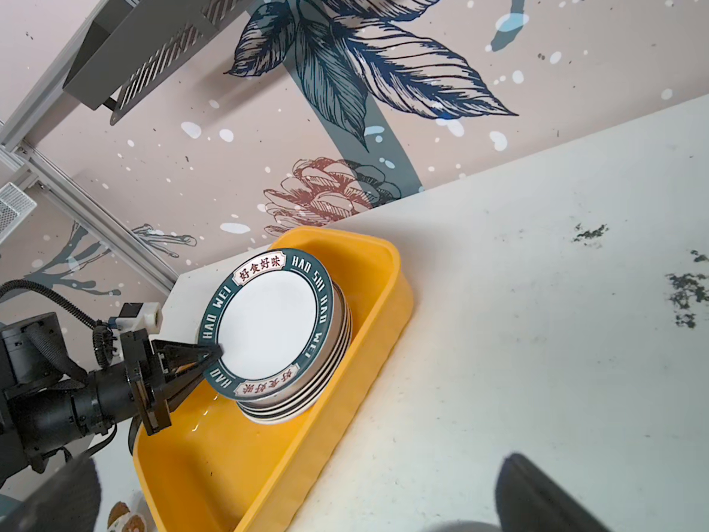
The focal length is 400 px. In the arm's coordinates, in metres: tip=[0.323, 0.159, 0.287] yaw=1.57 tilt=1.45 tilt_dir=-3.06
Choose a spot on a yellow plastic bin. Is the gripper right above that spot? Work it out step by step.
Yellow plastic bin: pixel (226, 472)
Spot straight below the gripper: below the picture
Offset right in the picture ≈ -0.289 m
Offset up in the picture ≈ 0.199 m
Picture right, in the arm's axes = (cos(yaw), sin(yaw)) = (cos(1.57), sin(1.57)) = (0.001, 1.000)
Picture up, in the arm's axes = (-sin(yaw), cos(yaw)) = (-1.000, 0.001)
Move = offset right · picture right + offset up · picture up = -0.289 · (0.001, 1.000) + 0.199 · (-1.000, 0.001) = (-0.199, -0.289) m
New position = tip + move = (0.323, 0.159) + (-0.199, -0.289) = (0.124, -0.130) m
Distance to move = √((-0.199)² + (-0.289)²) = 0.351 m
Lined up (within 0.02 m)? 0.351 ≥ 0.02, so no
